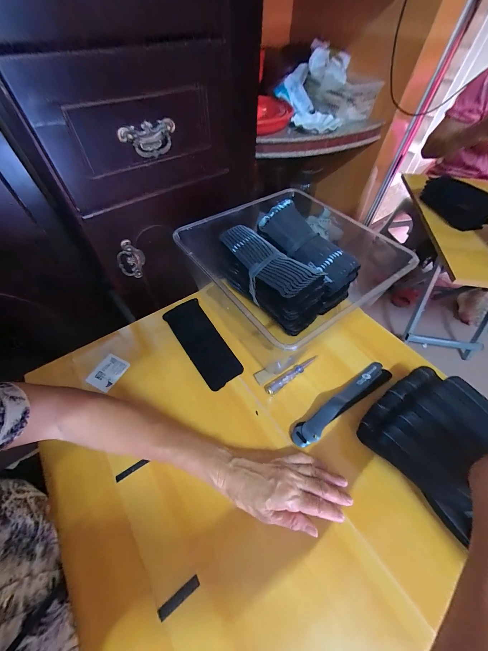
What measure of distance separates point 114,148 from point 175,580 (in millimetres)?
577

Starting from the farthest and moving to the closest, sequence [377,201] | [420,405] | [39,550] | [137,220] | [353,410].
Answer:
[377,201] > [137,220] > [353,410] > [420,405] > [39,550]

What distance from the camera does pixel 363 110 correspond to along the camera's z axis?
1.012 metres

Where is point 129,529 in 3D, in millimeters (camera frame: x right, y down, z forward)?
(-145, 259, 298)

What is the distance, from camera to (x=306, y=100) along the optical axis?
103.3cm

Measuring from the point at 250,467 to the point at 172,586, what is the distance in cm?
14.7

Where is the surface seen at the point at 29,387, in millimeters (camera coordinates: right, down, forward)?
(-242, 70, 264)

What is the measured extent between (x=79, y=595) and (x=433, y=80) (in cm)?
182.1

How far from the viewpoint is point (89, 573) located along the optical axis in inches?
10.64

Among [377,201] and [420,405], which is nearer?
[420,405]

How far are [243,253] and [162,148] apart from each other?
0.213 m

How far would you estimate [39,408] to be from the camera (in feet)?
0.860

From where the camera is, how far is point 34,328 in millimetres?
490

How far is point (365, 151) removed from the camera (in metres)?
1.199

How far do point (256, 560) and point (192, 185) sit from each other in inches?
23.66

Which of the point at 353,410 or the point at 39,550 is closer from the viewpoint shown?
the point at 39,550

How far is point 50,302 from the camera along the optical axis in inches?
19.34

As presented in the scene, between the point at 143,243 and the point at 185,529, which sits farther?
the point at 143,243

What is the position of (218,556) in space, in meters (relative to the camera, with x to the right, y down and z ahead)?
(-0.031, 0.276, 0.281)

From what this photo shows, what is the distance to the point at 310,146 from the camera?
0.973 meters

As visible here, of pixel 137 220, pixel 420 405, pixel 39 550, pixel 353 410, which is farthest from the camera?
pixel 137 220

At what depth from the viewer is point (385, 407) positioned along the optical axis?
336 mm

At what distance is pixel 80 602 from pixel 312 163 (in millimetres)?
1608
